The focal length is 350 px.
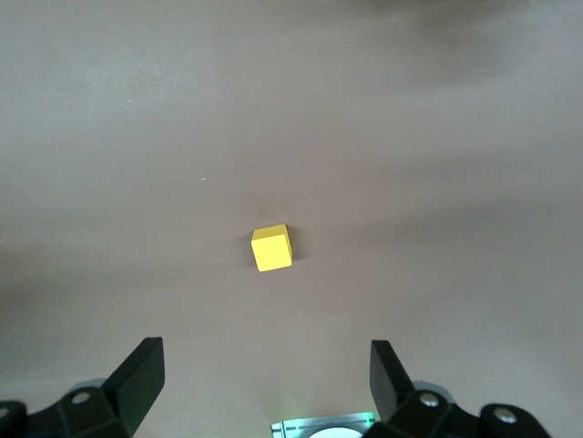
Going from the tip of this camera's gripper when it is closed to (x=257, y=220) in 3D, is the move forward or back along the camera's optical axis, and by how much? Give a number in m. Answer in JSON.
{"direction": "forward", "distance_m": 0.376}

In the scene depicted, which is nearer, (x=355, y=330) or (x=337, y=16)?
(x=337, y=16)

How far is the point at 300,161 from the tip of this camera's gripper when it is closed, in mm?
378

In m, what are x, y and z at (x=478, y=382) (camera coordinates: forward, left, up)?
(0.639, -0.338, -0.297)

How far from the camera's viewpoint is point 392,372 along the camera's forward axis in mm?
120

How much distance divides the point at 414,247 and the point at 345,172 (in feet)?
0.55

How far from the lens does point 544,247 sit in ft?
1.82

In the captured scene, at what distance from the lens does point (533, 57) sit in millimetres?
472

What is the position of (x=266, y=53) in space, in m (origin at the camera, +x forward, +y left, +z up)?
(0.469, 0.037, 0.223)

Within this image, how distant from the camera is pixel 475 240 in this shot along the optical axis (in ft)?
1.81

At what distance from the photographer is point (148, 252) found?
55.6 centimetres

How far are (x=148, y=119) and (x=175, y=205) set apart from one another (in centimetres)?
12.8

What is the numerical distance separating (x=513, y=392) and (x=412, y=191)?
17.54 inches

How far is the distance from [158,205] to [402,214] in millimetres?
372

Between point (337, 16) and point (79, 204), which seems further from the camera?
point (79, 204)

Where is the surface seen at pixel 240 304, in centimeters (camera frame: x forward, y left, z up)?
(58.6, 8.9, -13.9)

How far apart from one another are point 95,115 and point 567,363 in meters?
0.88

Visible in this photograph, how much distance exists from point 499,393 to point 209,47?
76.1 centimetres

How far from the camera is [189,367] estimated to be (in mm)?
626

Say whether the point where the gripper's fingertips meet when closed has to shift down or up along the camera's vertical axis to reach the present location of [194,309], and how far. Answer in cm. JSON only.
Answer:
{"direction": "down", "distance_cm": 9.0}

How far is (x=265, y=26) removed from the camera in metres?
0.46

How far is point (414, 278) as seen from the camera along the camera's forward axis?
0.57 metres

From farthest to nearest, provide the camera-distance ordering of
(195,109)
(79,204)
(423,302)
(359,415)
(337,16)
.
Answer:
(359,415), (423,302), (79,204), (195,109), (337,16)

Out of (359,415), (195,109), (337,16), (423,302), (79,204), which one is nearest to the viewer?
(337,16)

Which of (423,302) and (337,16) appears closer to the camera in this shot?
(337,16)

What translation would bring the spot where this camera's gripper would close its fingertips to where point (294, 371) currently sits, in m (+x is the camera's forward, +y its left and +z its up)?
(0.467, -0.012, -0.212)

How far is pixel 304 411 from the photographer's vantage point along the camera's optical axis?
66.1 centimetres
